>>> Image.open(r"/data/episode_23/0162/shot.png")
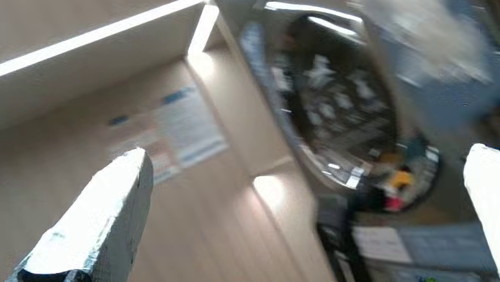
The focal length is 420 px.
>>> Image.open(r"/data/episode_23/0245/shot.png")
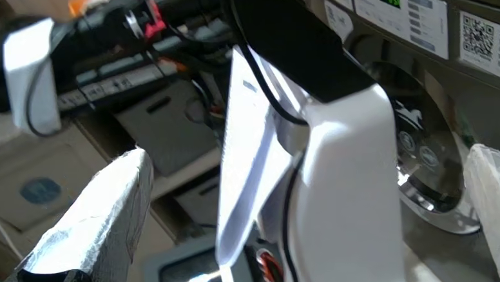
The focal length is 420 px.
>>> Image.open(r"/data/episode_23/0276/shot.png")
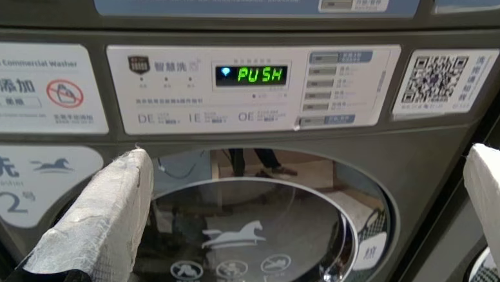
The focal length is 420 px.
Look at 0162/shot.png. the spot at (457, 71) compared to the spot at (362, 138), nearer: spot at (457, 71)
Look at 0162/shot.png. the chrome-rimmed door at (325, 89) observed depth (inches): 37.5
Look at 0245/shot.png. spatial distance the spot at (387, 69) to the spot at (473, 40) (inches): 12.8
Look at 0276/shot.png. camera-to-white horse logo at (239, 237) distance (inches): 25.6
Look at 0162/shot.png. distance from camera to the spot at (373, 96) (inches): 32.6
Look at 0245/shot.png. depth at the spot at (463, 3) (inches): 24.7
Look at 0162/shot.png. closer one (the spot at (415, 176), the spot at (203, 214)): spot at (415, 176)
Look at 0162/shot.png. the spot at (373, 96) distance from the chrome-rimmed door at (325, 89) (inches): 5.8
